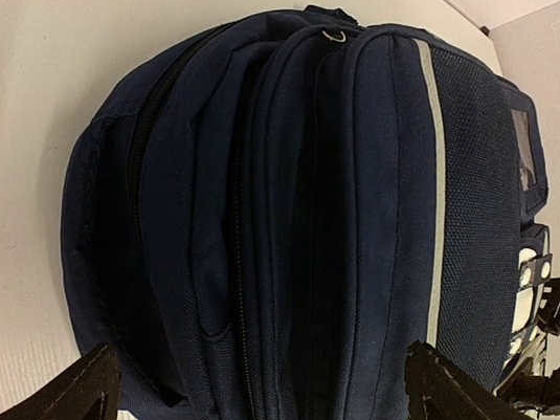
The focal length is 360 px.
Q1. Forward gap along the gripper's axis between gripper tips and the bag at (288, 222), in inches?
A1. Approximately 1.9 inches

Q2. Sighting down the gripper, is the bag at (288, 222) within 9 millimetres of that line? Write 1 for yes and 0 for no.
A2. 0

